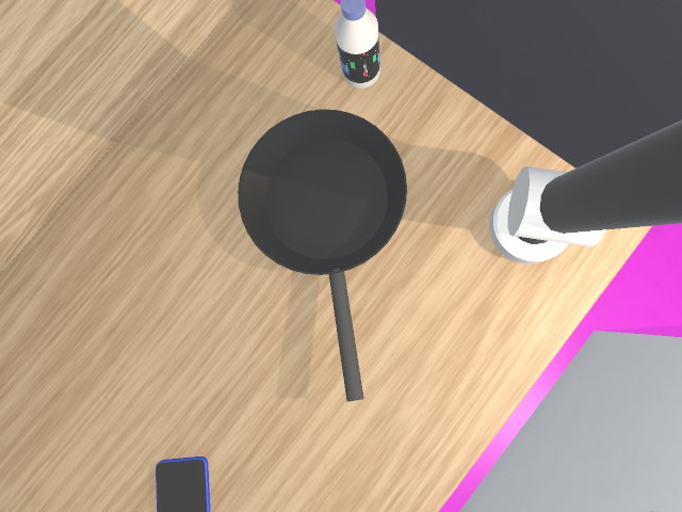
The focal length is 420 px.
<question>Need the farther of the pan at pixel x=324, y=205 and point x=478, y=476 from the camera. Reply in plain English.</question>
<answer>Between point x=478, y=476 and the pan at pixel x=324, y=205, the one that lies farther from the camera is point x=478, y=476.</answer>
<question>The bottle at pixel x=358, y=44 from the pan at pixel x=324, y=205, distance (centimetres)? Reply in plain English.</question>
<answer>The vector from the bottle at pixel x=358, y=44 to the pan at pixel x=324, y=205 has a length of 22.3 cm.</answer>
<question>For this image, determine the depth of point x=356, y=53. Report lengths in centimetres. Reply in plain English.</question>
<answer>The camera depth at point x=356, y=53 is 57.4 cm.</answer>
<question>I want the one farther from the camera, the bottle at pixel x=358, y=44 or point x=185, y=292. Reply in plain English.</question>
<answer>Of the bottle at pixel x=358, y=44 and point x=185, y=292, the one farther from the camera is point x=185, y=292.</answer>
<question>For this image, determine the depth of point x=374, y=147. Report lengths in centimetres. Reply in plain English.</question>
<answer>Point x=374, y=147 lies at roughly 62.4 cm from the camera.</answer>
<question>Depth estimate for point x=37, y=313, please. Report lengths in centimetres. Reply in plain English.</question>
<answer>Measured from the camera, point x=37, y=313 is 67.3 cm away.</answer>
